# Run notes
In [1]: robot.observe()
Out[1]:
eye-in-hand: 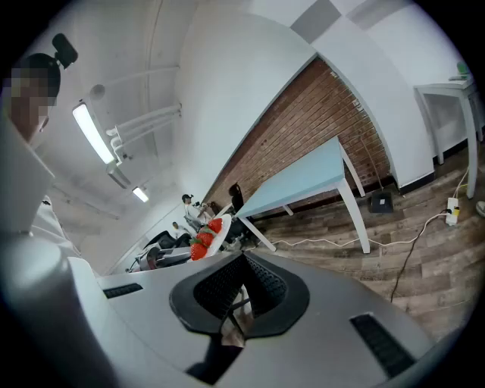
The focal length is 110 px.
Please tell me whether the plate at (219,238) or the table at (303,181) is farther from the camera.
The table
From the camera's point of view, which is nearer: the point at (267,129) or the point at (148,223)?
The point at (267,129)
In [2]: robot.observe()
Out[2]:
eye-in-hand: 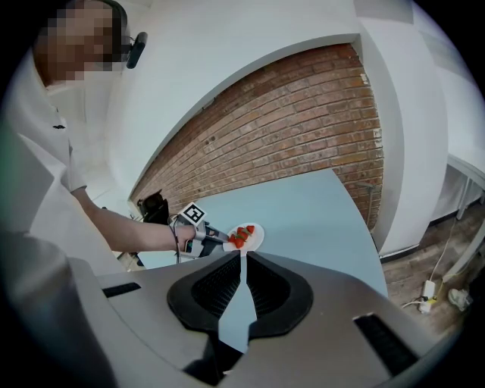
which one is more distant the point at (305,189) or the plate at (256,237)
The point at (305,189)
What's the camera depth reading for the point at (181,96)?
Roughly 58 centimetres
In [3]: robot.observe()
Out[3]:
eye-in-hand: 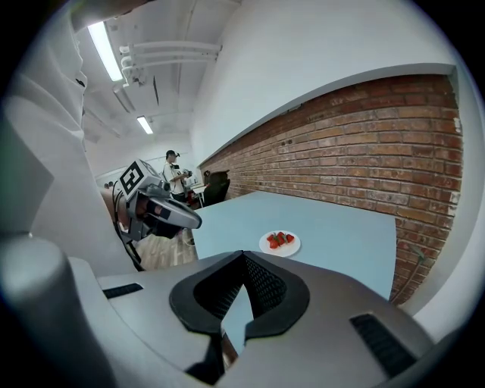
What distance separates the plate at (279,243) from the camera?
Roughly 38 centimetres
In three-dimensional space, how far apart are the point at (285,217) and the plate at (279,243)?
Roughly 25 centimetres
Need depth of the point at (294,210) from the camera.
Roughly 67 centimetres
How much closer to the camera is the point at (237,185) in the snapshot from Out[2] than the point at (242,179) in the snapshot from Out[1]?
124 centimetres
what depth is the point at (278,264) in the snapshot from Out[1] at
Roughly 8 centimetres
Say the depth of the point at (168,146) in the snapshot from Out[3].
Roughly 383 centimetres
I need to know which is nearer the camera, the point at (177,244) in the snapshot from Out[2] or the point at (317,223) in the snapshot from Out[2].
The point at (177,244) in the snapshot from Out[2]
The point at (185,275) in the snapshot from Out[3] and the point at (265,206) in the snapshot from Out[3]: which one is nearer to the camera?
The point at (185,275) in the snapshot from Out[3]
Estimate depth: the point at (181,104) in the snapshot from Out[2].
Roughly 61 centimetres
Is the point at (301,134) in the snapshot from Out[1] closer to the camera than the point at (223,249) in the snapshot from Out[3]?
No
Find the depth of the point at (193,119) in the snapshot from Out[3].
Roughly 309 centimetres
